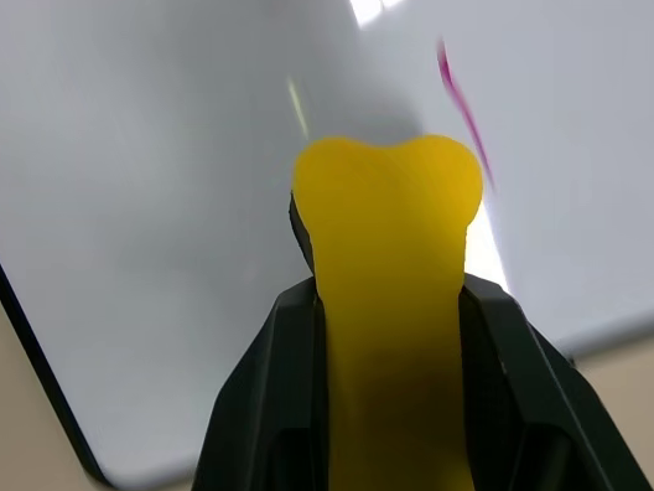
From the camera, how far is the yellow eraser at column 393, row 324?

The yellow eraser at column 393, row 324 lies at roughly 8.0 cm from the camera.

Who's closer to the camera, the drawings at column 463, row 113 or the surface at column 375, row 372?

Between the surface at column 375, row 372 and the drawings at column 463, row 113, the nearer to the camera turns out to be the surface at column 375, row 372.

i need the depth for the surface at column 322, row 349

From where the picture was taken, the surface at column 322, row 349 is about 7.6 cm away.

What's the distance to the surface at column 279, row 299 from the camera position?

The surface at column 279, row 299 lies at roughly 8.6 cm from the camera.

